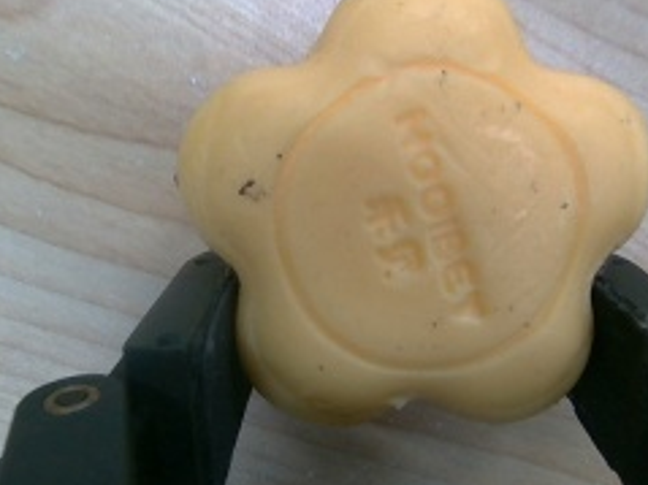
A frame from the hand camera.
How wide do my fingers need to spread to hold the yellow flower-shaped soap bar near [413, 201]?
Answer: From the image, the width of the yellow flower-shaped soap bar near [413, 201] is estimated at 5.5 centimeters.
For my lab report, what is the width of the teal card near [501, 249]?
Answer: I'd need a view that shows the teal card, and this one doesn't.
